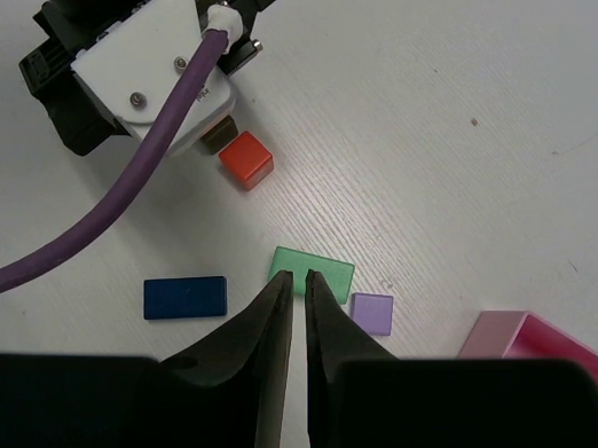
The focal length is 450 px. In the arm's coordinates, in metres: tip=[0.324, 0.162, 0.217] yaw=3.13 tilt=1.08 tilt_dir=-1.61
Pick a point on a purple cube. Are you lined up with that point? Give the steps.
Purple cube: pixel (370, 308)
Spot straight below the gripper: (295, 303)
Gap right in the picture ≈ 0.057 m
Gap up in the picture ≈ -0.003 m
Picture right, in the arm's axes = (cos(yaw), sin(yaw)) = (cos(3.13), sin(3.13)) = (-1.000, 0.012)
Picture up, in the arm's axes = (-sin(yaw), cos(yaw)) = (-0.012, -1.000)
Move = gap right × picture right + gap up × picture up = 0.057 × (-1.000, 0.012) + (-0.003) × (-0.012, -1.000) = (-0.057, 0.004) m
New position = tip + move = (0.324, 0.162) + (-0.057, 0.004) = (0.267, 0.166) m
Distance to move = √((-0.057)² + 0.004²) = 0.057 m
Lined up (within 0.02 m)? 0.057 ≥ 0.02, so no
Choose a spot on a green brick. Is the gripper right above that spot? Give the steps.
Green brick: pixel (337, 272)
Spot straight below the gripper: (295, 303)
Gap right in the picture ≈ 0.030 m
Gap up in the picture ≈ 0.022 m
Picture right, in the arm's axes = (cos(yaw), sin(yaw)) = (cos(3.13), sin(3.13)) = (-1.000, 0.012)
Picture up, in the arm's axes = (-sin(yaw), cos(yaw)) = (-0.012, -1.000)
Move = gap right × picture right + gap up × picture up = 0.030 × (-1.000, 0.012) + 0.022 × (-0.012, -1.000) = (-0.030, -0.022) m
New position = tip + move = (0.324, 0.162) + (-0.030, -0.022) = (0.294, 0.140) m
Distance to move = √((-0.030)² + (-0.022)²) = 0.037 m
Lined up (within 0.02 m)? 0.037 ≥ 0.02, so no
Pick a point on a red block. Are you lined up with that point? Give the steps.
Red block: pixel (245, 157)
Spot straight below the gripper: (295, 303)
Gap right in the picture ≈ -0.039 m
Gap up in the picture ≈ 0.108 m
Picture right, in the arm's axes = (cos(yaw), sin(yaw)) = (cos(3.13), sin(3.13)) = (-1.000, 0.012)
Picture up, in the arm's axes = (-sin(yaw), cos(yaw)) = (-0.012, -1.000)
Move = gap right × picture right + gap up × picture up = -0.039 × (-1.000, 0.012) + 0.108 × (-0.012, -1.000) = (0.038, -0.108) m
New position = tip + move = (0.324, 0.162) + (0.038, -0.108) = (0.362, 0.054) m
Distance to move = √(0.038² + (-0.108)²) = 0.114 m
Lined up (within 0.02 m)? 0.114 ≥ 0.02, so no
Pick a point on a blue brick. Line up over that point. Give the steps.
Blue brick: pixel (187, 297)
Spot straight below the gripper: (295, 303)
Gap right in the picture ≈ -0.081 m
Gap up in the picture ≈ 0.004 m
Picture right, in the arm's axes = (cos(yaw), sin(yaw)) = (cos(3.13), sin(3.13)) = (-1.000, 0.012)
Picture up, in the arm's axes = (-sin(yaw), cos(yaw)) = (-0.012, -1.000)
Move = gap right × picture right + gap up × picture up = -0.081 × (-1.000, 0.012) + 0.004 × (-0.012, -1.000) = (0.081, -0.005) m
New position = tip + move = (0.324, 0.162) + (0.081, -0.005) = (0.405, 0.157) m
Distance to move = √(0.081² + (-0.005)²) = 0.081 m
Lined up to begin with (within 0.02 m)? 0.081 ≥ 0.02, so no
